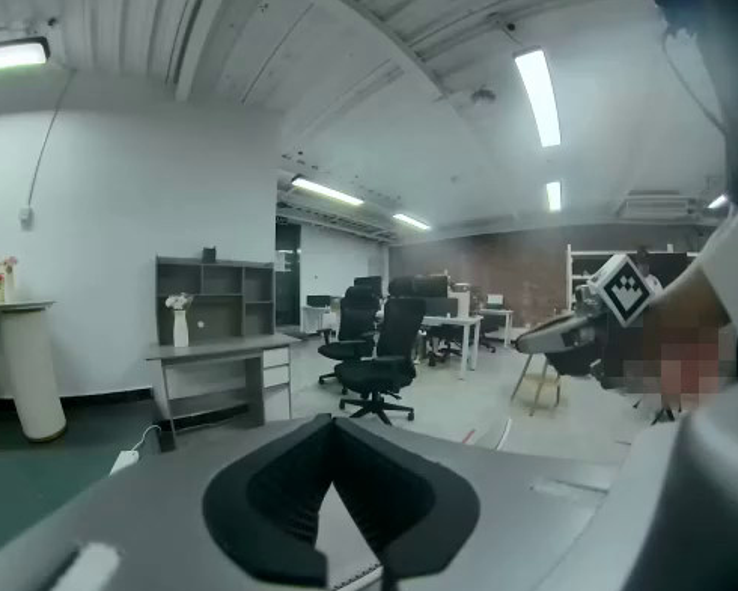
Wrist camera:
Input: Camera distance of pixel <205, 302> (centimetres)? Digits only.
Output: 144
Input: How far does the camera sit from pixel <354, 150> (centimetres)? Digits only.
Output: 282
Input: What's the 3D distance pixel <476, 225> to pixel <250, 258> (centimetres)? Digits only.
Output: 547
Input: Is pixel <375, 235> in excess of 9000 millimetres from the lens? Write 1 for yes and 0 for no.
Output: 0
